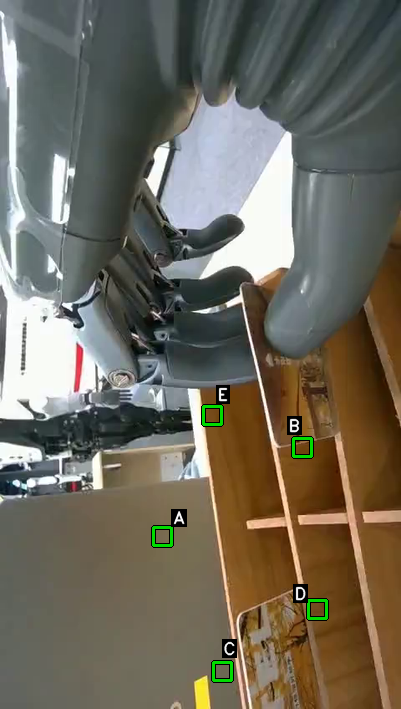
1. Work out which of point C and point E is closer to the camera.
Point E
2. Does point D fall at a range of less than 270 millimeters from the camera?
Yes
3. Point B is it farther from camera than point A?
No
